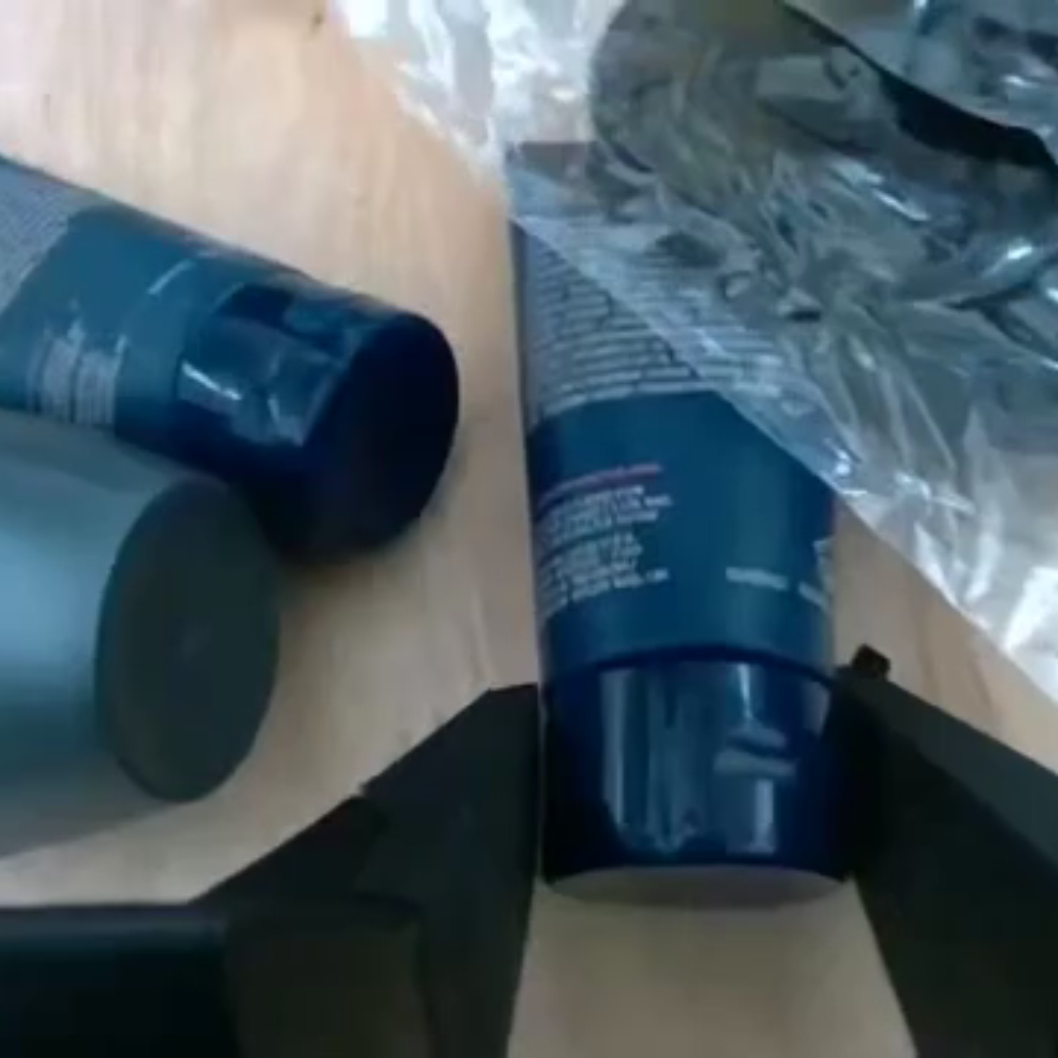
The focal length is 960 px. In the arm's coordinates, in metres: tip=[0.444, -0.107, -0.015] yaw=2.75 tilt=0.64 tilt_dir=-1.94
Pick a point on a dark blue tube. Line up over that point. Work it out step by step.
Dark blue tube: at (680, 512)
Spot straight below the gripper: (680, 705)
Offset right in the image ~ -0.001 m
Offset up in the image ~ 0.017 m
Image right, in the arm's axes = (cos(yaw), sin(yaw)) = (cos(2.75), sin(2.75)) = (-0.924, 0.382)
Image up, in the arm's axes = (-sin(yaw), cos(yaw)) = (-0.382, -0.924)
Move = offset right * image right + offset up * image up = -0.001 * (-0.924, 0.382) + 0.017 * (-0.382, -0.924) = (-0.006, -0.016) m
Target = tip + move = (0.444, -0.107) + (-0.006, -0.016) = (0.438, -0.123) m
Length of the move = sqrt((-0.006)**2 + (-0.016)**2) = 0.017 m
Lined up to begin with (within 0.02 m)? 0.017 < 0.02, so yes
